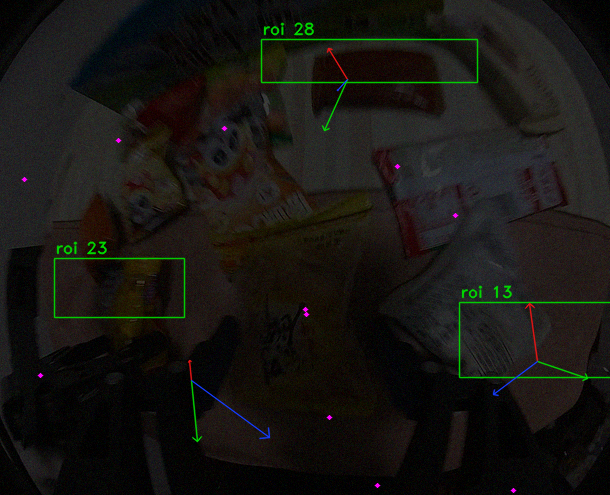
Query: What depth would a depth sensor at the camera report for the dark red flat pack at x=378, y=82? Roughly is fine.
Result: The distance from the camera to the dark red flat pack at x=378, y=82 is 110 millimeters.
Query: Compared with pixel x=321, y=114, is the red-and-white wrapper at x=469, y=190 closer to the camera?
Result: Yes.
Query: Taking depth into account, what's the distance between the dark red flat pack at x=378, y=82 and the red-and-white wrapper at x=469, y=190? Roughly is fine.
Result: The Euclidean distance from the dark red flat pack at x=378, y=82 to the red-and-white wrapper at x=469, y=190 measures 85 millimeters.
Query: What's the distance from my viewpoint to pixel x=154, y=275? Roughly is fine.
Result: Pixel x=154, y=275 sits 141 millimeters from the camera.
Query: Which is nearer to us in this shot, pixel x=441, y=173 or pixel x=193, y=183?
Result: From the camera's viewpoint, the closer of pixel x=441, y=173 and pixel x=193, y=183 is pixel x=441, y=173.
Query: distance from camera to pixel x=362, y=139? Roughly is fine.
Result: Judging by eye, pixel x=362, y=139 is 114 millimeters from the camera.
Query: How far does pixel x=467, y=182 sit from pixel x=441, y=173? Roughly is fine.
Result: In the real scene, pixel x=441, y=173 and pixel x=467, y=182 are separated by 17 millimeters, point to point.
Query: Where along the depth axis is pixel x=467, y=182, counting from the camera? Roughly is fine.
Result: The camera depth at pixel x=467, y=182 is 100 millimeters.
